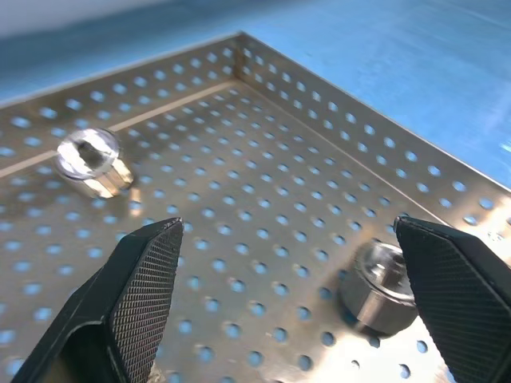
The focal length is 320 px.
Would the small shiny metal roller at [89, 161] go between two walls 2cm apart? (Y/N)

N

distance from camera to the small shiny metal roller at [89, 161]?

Close to 19.8cm.

